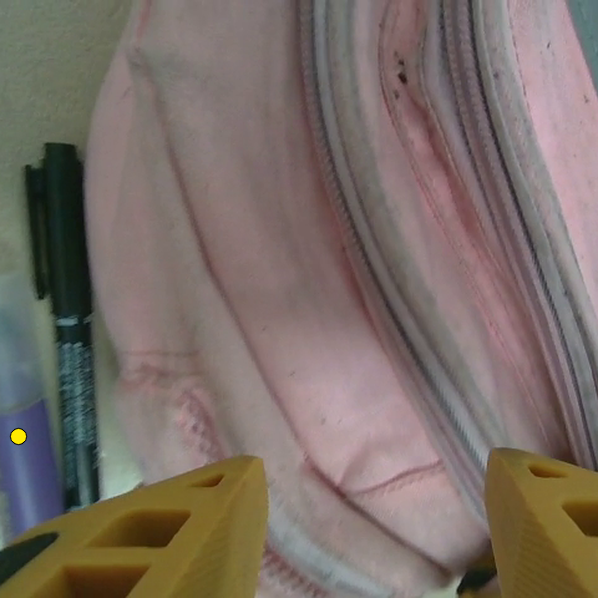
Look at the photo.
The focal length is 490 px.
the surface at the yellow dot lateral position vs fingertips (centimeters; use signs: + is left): 9.7
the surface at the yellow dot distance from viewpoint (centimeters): 13.1
